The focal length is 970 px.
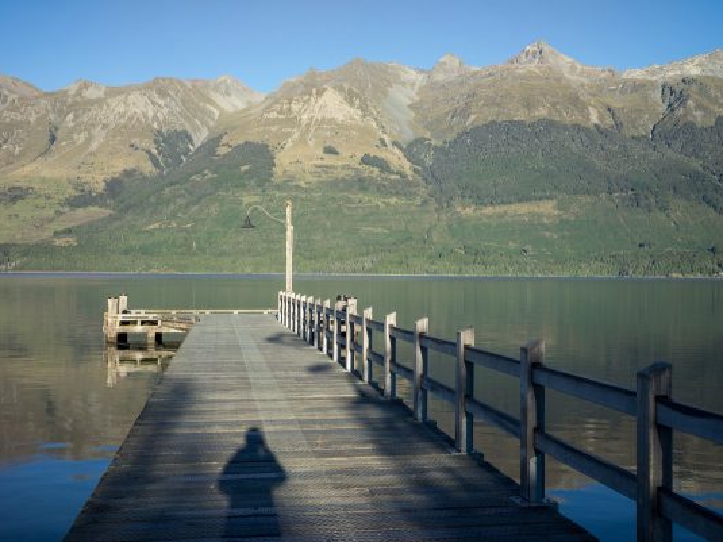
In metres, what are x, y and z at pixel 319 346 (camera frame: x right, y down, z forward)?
(-1.18, 2.14, 27.25)

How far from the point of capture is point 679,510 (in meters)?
6.25

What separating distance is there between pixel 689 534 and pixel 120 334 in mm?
34979

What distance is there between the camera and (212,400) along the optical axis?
15935 millimetres

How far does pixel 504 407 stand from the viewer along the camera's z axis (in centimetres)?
2833

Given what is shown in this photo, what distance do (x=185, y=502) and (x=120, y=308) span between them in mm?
36477

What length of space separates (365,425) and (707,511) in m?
7.46

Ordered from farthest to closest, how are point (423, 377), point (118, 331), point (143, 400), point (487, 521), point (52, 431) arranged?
point (118, 331) > point (143, 400) > point (52, 431) > point (423, 377) > point (487, 521)

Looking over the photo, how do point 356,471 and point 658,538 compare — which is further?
point 356,471

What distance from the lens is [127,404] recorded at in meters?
27.0

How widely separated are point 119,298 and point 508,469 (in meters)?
28.8

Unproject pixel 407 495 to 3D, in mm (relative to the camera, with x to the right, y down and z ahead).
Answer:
(423, 2066, 8890)

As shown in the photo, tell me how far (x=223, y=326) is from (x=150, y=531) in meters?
32.1

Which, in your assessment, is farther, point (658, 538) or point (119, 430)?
point (119, 430)

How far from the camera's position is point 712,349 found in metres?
48.8

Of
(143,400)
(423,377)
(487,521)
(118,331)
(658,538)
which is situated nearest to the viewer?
(658,538)

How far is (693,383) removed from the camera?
35349mm

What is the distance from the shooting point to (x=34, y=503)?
15.1 metres

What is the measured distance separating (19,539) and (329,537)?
719 centimetres

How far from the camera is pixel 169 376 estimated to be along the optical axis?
65.5 feet

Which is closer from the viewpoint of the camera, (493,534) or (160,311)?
(493,534)

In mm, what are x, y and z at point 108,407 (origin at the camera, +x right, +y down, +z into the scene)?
(-6911, 3733, 26421)

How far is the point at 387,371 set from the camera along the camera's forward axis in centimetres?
1612
